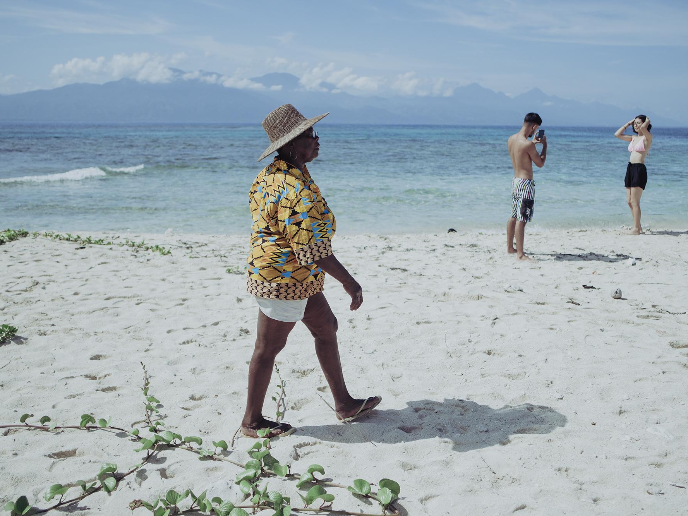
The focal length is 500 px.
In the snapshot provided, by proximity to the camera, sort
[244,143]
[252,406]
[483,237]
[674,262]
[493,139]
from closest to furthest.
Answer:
[252,406], [674,262], [483,237], [244,143], [493,139]

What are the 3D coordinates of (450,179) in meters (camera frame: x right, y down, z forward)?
(4.22, -3.09, 19.56)

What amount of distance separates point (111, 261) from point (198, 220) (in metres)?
5.37

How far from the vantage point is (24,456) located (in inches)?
106

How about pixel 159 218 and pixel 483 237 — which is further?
pixel 159 218

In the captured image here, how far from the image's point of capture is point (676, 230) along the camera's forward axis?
32.2ft

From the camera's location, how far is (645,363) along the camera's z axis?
364 cm

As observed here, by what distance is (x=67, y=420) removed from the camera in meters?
3.09

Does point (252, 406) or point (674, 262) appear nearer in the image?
point (252, 406)

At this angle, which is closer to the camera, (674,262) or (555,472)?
(555,472)

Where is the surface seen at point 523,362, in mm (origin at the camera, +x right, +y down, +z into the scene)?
(1378, 799, 3793)

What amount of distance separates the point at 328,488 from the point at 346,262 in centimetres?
476

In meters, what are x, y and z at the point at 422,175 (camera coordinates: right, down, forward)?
(3.29, -3.43, 20.64)

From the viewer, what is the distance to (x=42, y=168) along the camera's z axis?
22.0 metres

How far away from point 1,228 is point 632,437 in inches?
472

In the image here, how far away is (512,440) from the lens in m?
2.84

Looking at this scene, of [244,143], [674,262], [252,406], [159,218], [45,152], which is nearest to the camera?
[252,406]

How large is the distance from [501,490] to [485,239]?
707 centimetres

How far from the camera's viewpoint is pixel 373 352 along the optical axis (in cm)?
411

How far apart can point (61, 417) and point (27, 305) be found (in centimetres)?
253

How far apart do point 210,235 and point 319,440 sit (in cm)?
715

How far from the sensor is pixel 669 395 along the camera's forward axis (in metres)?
3.20

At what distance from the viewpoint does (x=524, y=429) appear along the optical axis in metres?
2.96
